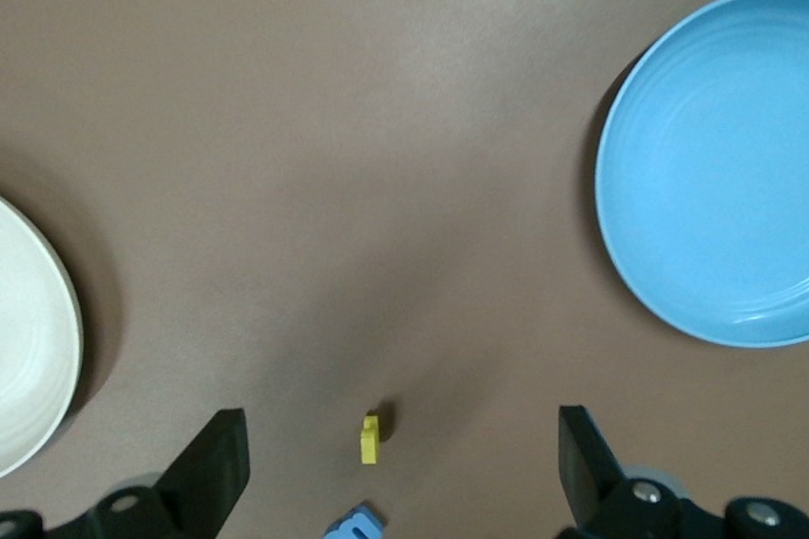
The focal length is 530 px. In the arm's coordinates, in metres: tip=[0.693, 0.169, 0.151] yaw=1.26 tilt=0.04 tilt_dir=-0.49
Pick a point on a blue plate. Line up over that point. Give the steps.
Blue plate: at (742, 160)
Where the gripper would land: (419, 283)
Error right in the image ≈ 0.189 m
Error up in the image ≈ 0.071 m
Image right, in the arm's axes = (cos(yaw), sin(yaw)) = (cos(1.26), sin(1.26)) = (0.306, 0.952)
Image up, in the arm's axes = (-sin(yaw), cos(yaw)) = (-0.952, 0.306)
Move = error right × image right + error up × image up = 0.189 × (0.306, 0.952) + 0.071 × (-0.952, 0.306) = (-0.010, 0.202) m
Target = tip + move = (0.693, 0.169) + (-0.010, 0.202) = (0.683, 0.371) m
Distance to move = √((-0.010)² + 0.202²) = 0.202 m
Lined up already (within 0.02 m)? 0.202 ≥ 0.02, so no
